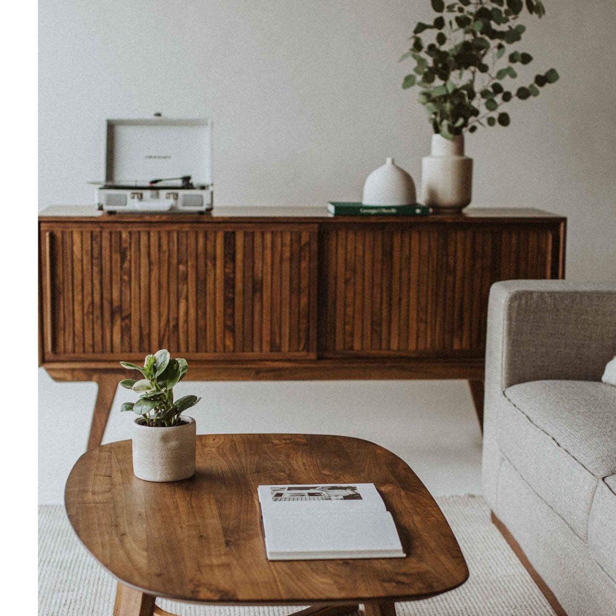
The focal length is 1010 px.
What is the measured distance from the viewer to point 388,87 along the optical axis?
3642 millimetres

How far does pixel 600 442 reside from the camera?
1.91 meters

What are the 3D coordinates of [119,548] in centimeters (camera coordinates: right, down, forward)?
(-27, 35, 145)

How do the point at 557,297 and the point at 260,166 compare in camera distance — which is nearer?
the point at 557,297

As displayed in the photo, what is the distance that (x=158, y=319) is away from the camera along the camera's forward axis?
284cm

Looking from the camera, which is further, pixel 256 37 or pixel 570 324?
pixel 256 37

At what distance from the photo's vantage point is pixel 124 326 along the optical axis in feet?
9.32

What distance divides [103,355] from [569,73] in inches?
79.5

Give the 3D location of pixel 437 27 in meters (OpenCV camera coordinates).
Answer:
(0.38, -0.82, 2.96)

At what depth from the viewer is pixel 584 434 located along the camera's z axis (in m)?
1.98

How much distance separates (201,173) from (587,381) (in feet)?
4.17

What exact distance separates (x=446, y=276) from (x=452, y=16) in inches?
49.9

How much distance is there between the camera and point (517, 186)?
12.2 feet

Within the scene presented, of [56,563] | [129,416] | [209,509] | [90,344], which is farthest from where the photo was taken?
[129,416]

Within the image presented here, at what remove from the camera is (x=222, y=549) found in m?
1.46

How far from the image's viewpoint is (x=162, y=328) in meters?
2.85

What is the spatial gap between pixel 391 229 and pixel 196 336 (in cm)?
63

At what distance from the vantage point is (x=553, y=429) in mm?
2090

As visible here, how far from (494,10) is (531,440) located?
1.38 m

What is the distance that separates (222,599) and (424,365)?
1693 millimetres

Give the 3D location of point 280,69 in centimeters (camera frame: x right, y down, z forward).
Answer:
(-9, -84, 362)

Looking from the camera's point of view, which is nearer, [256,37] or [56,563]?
[56,563]

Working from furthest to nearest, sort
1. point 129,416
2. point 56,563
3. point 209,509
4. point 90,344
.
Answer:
point 129,416 > point 90,344 > point 56,563 > point 209,509
